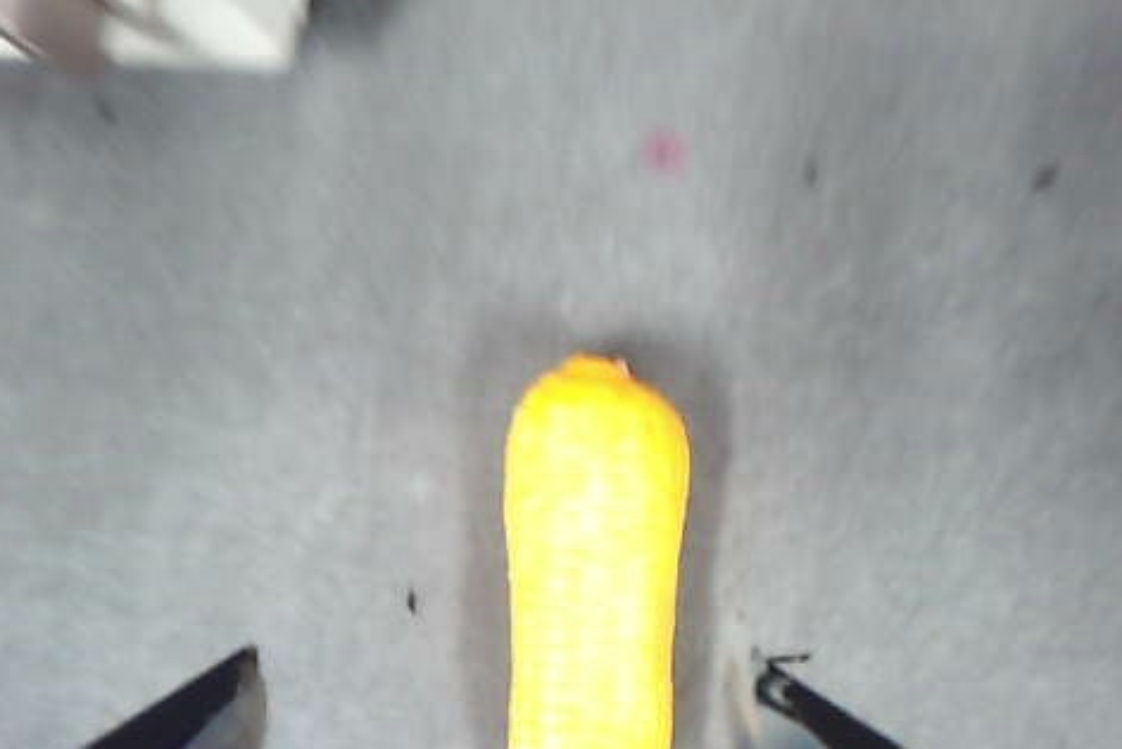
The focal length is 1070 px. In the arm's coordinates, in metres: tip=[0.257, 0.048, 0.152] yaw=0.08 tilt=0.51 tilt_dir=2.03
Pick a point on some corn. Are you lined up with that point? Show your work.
Corn: at (595, 643)
Spot straight below the gripper: (598, 635)
Error right in the image ~ -0.001 m
Error up in the image ~ -0.002 m
Image right, in the arm's axes = (cos(yaw), sin(yaw)) = (cos(0.08), sin(0.08)) = (0.997, 0.080)
Image up, in the arm's axes = (-sin(yaw), cos(yaw)) = (-0.080, 0.997)
Move = error right * image right + error up * image up = -0.001 * (0.997, 0.080) + (-0.002) * (-0.080, 0.997) = (-0.001, -0.002) m
New position = tip + move = (0.257, 0.048) + (-0.001, -0.002) = (0.256, 0.046) m
Length of the move = sqrt((-0.001)**2 + (-0.002)**2) = 0.002 m
Lined up (within 0.02 m)? 0.002 < 0.02, so yes
